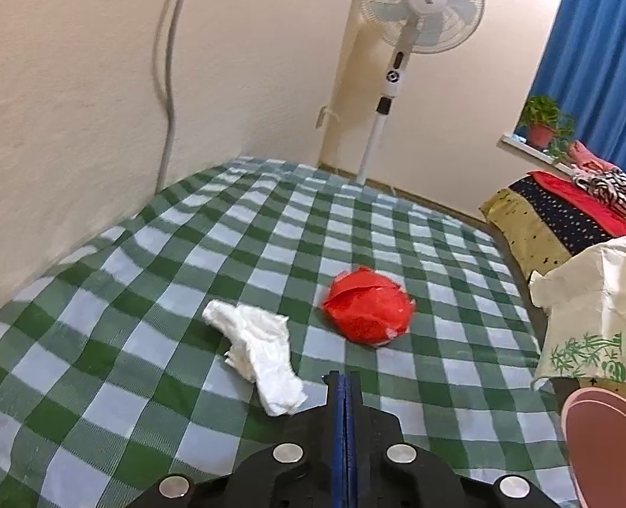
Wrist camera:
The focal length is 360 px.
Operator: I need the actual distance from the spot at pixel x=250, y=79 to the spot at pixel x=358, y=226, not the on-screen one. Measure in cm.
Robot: 31.7
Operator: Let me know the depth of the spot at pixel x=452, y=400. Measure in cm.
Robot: 25.0
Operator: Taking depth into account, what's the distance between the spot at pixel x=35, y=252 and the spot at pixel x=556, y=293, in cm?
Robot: 38.4
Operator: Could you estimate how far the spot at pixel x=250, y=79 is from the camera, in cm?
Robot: 56.3
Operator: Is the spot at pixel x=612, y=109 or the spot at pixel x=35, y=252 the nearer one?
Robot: spot at pixel x=35, y=252
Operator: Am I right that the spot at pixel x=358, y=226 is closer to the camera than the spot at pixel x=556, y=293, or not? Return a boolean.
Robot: False
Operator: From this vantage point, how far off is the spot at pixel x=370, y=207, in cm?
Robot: 55.7
